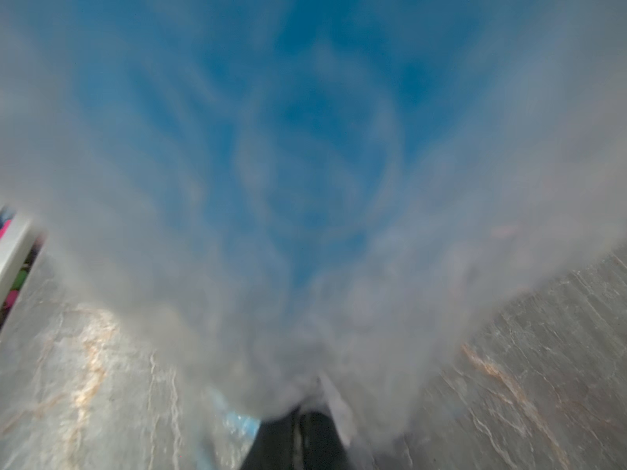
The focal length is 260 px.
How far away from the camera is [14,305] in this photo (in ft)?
0.391

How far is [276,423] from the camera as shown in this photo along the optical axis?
0.067 metres

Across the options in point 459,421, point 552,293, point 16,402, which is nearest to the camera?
point 16,402

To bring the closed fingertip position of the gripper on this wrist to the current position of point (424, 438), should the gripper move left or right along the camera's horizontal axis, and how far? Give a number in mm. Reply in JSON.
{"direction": "right", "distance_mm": 65}

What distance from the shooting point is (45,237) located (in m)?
0.137

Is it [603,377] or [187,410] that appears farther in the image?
[603,377]

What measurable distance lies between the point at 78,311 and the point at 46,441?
1.97 inches

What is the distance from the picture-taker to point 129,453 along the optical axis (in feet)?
0.347

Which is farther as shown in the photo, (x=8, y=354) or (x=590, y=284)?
(x=590, y=284)

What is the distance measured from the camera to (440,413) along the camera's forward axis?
0.157 m

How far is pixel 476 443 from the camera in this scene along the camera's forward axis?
6.07 inches

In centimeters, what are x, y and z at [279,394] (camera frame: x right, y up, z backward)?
(-1.0, -4.3, -7.7)

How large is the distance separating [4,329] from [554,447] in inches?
11.75

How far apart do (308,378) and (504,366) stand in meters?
0.169

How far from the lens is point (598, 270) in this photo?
0.948 feet

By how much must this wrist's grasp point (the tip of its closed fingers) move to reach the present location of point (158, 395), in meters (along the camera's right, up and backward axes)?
(-0.065, -0.021, -0.023)

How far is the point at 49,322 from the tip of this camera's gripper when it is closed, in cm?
12.5

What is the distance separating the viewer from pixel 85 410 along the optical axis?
10.8 centimetres

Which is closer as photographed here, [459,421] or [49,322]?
[49,322]

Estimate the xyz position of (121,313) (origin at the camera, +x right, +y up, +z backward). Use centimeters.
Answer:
(-8.3, -3.2, -10.9)

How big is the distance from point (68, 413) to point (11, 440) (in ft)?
0.059

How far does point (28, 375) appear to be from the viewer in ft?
0.353

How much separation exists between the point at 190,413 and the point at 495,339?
0.201m

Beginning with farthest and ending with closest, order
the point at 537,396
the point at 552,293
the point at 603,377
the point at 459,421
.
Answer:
the point at 552,293 > the point at 603,377 > the point at 537,396 > the point at 459,421

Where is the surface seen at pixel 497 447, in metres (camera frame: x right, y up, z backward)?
(0.100, -0.110, -0.157)

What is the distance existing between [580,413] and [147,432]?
0.841 feet
